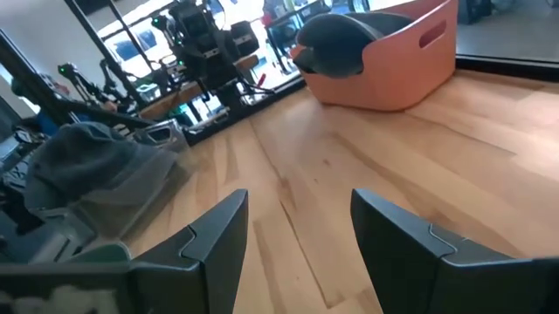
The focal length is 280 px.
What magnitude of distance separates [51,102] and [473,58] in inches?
32.37

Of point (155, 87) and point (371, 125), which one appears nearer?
point (371, 125)

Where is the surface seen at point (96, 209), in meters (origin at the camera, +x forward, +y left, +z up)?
(0.449, 0.290, -0.084)

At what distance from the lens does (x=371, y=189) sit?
0.339 metres

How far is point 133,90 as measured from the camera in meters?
1.987

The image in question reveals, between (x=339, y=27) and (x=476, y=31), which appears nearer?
(x=339, y=27)

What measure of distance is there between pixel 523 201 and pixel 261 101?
578mm

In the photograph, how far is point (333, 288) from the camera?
0.861 feet

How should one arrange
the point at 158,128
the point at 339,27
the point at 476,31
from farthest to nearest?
the point at 476,31
the point at 158,128
the point at 339,27

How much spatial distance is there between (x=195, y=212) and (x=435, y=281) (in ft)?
1.432

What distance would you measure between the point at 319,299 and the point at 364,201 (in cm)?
20.3

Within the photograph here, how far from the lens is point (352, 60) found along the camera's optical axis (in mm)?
426

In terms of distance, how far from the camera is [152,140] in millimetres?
585

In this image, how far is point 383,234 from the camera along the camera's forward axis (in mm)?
82

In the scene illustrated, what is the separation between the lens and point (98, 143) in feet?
1.662

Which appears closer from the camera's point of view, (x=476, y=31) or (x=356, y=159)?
(x=356, y=159)

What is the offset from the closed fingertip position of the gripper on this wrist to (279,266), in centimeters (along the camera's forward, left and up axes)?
(19.8, 0.9, -10.0)

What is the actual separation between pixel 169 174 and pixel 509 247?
50.1 cm

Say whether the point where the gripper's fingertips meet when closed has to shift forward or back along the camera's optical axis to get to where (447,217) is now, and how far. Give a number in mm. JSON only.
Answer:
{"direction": "forward", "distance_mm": 162}

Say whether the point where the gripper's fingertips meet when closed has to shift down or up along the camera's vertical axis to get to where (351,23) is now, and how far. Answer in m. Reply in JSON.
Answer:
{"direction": "up", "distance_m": 0.203}

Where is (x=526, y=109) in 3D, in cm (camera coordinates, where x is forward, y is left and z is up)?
(33.4, -29.6, 5.7)

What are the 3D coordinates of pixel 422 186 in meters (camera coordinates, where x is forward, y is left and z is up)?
(0.316, -0.162, -0.032)

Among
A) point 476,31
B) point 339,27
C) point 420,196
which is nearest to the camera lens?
point 420,196

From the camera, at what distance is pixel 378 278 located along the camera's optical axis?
8.6 centimetres

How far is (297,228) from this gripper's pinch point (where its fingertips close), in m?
0.243

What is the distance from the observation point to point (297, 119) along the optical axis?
595mm

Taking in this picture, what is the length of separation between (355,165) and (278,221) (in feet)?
0.425
